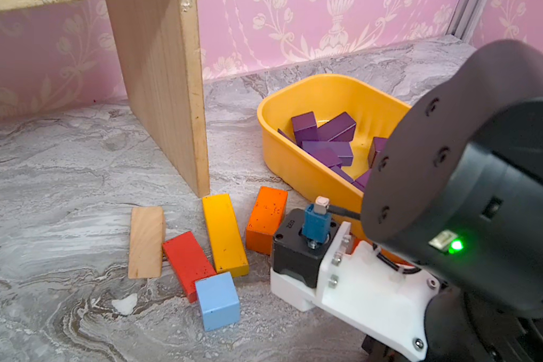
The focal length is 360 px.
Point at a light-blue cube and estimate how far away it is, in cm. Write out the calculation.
Position in the image: (218, 300)
Edges: (200, 305), (238, 297)
Apparent span = sqrt((238 - 200)**2 + (305 - 297)**2) = 39 px
Actual span ~ 3.1 cm
Distance from the camera = focal length * actual span / apparent span = 360 * 3.1 / 39 = 28.6 cm
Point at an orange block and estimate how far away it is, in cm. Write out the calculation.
Position in the image: (265, 219)
Edges: (254, 250), (276, 189)
Apparent span = sqrt((276 - 254)**2 + (250 - 189)**2) = 65 px
Actual span ~ 6.3 cm
Distance from the camera = focal length * actual span / apparent span = 360 * 6.3 / 65 = 34.9 cm
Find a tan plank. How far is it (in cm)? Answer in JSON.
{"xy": [146, 242], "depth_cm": 33.7}
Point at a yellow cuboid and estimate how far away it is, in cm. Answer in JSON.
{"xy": [224, 234], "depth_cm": 34.7}
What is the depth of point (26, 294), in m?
0.310
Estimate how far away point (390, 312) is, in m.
0.180
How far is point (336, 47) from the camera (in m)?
0.686
